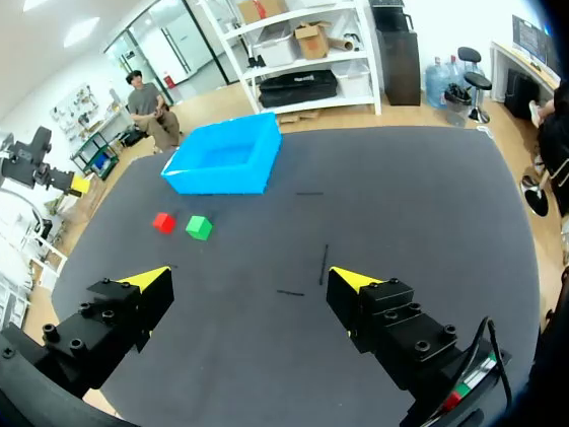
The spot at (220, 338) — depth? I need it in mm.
244 millimeters
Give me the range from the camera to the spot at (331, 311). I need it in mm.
234 millimeters
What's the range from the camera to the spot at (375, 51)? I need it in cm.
137.3 centimeters
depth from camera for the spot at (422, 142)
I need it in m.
0.340 meters
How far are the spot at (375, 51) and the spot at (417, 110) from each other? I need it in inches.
24.9 inches
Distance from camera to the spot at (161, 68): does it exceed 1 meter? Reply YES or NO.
YES
